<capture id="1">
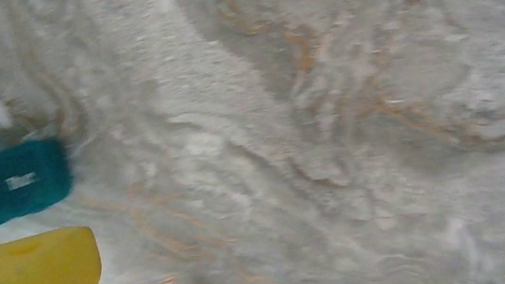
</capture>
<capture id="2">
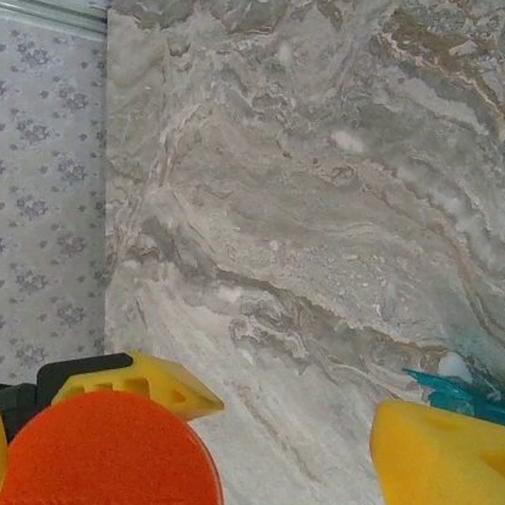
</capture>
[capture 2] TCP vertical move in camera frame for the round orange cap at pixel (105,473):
down
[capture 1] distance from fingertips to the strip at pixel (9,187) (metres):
0.222
